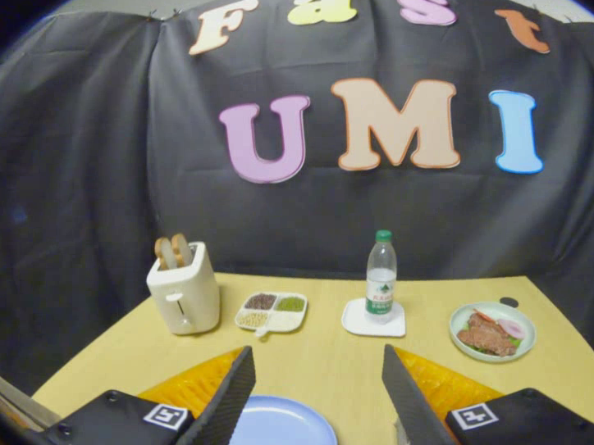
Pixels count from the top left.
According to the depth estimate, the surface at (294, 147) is 73.7 centimetres from the camera.
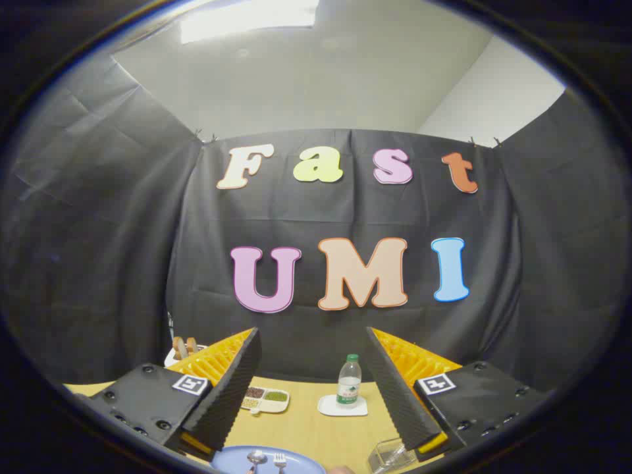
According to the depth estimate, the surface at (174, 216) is 87.2 centimetres from the camera.
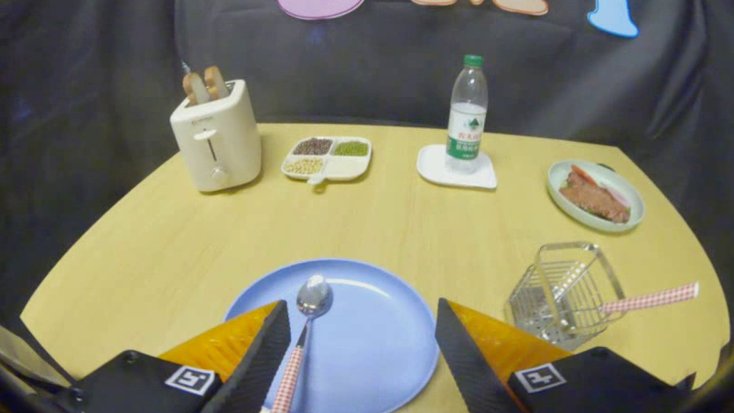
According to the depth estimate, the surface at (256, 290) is 29.3 centimetres from the camera.
